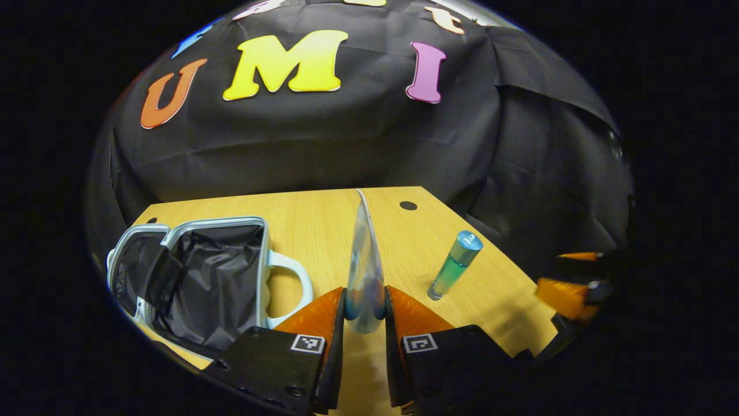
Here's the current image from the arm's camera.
Checking pixel x=388, y=155 against the blue-green bottle at pixel x=454, y=266, the one with less depth is the blue-green bottle at pixel x=454, y=266.
From the viewpoint of this photo, pixel x=470, y=168 is 26.0 inches away.
From the viewpoint of this photo, the wooden table at pixel x=324, y=214 is 17.3 inches away.
Measured point to point, pixel x=374, y=308 and the blue-green bottle at pixel x=454, y=266 are 5.2 inches apart.
Pixel x=374, y=308 appears at a camera distance of 4.0 inches.
Seen from the camera, pixel x=289, y=107 lies at a depth of 15.2 inches.
Of pixel x=358, y=130 and pixel x=402, y=299, the camera is closer to pixel x=402, y=299.
